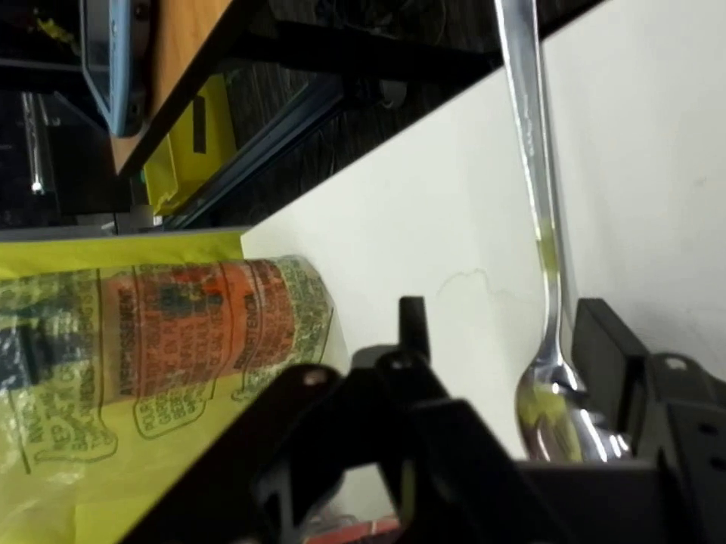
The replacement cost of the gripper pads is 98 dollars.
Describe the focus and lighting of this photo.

The image is a little soft, with a brightly lit white surface and a dark background.

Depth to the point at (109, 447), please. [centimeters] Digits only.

24.0

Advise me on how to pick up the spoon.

Grip it gently around the middle of its handle, closing the jaws across the thin width so it doesn't slip.

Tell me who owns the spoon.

I can't tell from the photo.

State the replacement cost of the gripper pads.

98 dollars

